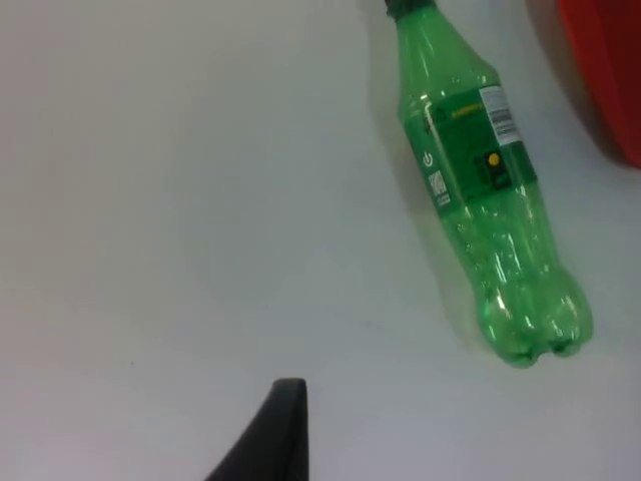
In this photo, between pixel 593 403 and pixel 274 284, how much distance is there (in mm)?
214

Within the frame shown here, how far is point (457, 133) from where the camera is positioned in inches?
13.42

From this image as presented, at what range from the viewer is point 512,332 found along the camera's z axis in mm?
346

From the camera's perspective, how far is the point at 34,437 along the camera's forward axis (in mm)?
338

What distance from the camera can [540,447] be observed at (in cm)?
38.2

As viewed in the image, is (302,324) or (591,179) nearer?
(302,324)

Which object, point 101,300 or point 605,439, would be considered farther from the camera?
point 605,439

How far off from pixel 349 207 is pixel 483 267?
0.294 feet

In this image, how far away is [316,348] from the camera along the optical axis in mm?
368

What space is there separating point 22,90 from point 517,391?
34.7 cm

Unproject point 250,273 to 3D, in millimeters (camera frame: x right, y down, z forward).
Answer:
(-44, 13, 367)

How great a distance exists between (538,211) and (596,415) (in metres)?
0.142

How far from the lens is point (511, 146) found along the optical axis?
343mm

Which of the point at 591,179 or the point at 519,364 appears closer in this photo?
the point at 519,364

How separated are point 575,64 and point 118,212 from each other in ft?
1.025

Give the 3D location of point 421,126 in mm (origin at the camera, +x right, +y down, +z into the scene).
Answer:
(55, -71, 352)

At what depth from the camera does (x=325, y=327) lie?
370mm

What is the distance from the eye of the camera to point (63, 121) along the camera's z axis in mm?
362

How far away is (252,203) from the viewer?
1.223 feet

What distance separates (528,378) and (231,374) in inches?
7.22

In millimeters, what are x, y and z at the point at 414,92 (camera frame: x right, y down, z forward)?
(52, -93, 359)
